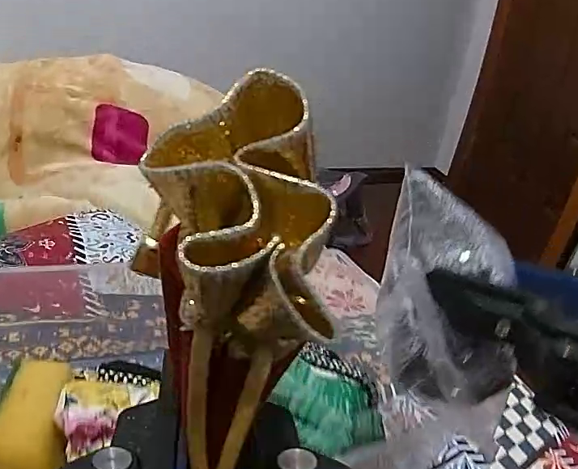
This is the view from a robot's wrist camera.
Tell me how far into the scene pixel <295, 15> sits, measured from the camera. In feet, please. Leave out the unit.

5.3

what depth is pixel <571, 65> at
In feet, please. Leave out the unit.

5.5

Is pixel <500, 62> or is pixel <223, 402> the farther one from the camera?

pixel <500, 62>

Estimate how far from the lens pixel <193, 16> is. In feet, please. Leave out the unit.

4.7

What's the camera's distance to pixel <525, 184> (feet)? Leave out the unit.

6.4

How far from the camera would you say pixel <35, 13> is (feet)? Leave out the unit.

3.8

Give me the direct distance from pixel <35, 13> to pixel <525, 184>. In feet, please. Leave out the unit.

6.3

